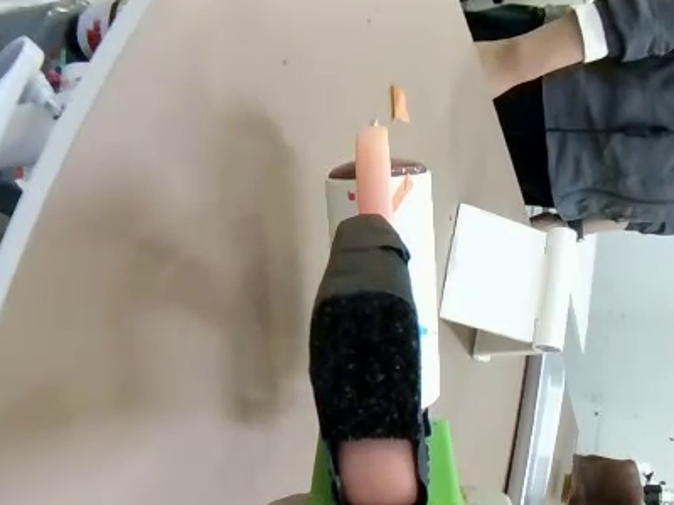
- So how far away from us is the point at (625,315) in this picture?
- Roughly 387.2cm.
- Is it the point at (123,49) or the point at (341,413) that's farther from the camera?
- The point at (123,49).
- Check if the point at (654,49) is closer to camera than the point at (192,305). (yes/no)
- No.
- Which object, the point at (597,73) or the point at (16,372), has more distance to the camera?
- The point at (597,73).
